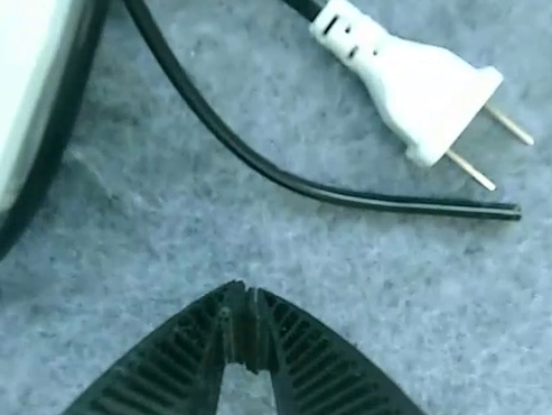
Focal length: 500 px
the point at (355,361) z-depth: 98 millimetres.
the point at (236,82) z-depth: 129 millimetres.
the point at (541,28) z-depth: 122 millimetres.
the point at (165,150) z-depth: 131 millimetres.
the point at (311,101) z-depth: 128 millimetres.
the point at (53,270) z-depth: 137 millimetres.
